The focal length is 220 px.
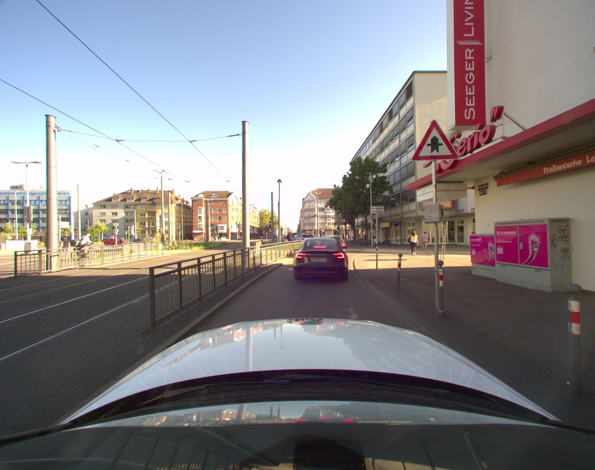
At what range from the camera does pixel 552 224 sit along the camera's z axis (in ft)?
17.2

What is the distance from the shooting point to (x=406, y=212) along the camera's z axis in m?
28.0

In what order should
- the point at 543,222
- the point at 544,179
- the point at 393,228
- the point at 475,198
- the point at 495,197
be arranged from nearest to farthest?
1. the point at 543,222
2. the point at 544,179
3. the point at 495,197
4. the point at 475,198
5. the point at 393,228

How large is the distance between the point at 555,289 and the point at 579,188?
2.33 meters

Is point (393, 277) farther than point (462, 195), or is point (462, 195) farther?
point (462, 195)

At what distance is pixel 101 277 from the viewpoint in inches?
319

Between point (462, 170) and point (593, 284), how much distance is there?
12.7 feet

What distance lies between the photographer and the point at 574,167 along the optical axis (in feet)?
15.7

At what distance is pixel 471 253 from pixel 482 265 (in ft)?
1.72

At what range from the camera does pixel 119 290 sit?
5923mm

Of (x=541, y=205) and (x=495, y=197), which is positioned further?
(x=495, y=197)

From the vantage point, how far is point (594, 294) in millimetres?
4781

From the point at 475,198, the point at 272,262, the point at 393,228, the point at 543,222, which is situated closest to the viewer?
the point at 543,222

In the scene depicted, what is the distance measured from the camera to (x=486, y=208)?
7.47 meters

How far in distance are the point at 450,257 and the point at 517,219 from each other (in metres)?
8.87

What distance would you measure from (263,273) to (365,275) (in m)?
3.72

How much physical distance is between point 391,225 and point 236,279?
29785mm

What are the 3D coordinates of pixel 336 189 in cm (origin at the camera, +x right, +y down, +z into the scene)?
(595, -739, 3785)

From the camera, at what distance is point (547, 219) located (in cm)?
525

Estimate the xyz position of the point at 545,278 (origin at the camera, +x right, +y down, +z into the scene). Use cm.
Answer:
(577, 103, 528)

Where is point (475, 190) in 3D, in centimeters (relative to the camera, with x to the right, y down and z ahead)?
(617, -151, 789)

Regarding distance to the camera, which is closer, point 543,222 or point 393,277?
point 543,222

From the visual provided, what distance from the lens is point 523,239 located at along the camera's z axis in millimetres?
5750
